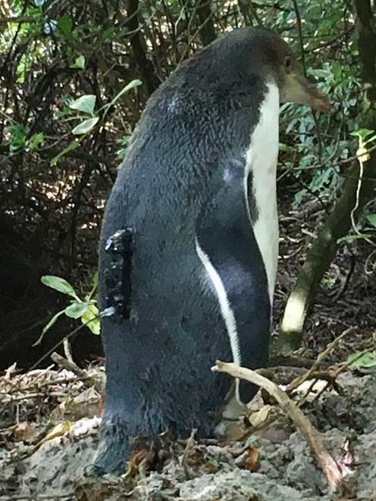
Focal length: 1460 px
1. What's the physical length of the penguin? Answer in m.
0.60 m.
2. For a two-finger grasp, how wide is the penguin? Answer in m.
0.23 m.
3. distance camera the fallen stick at (293, 414)
Answer in m.
1.67 m.
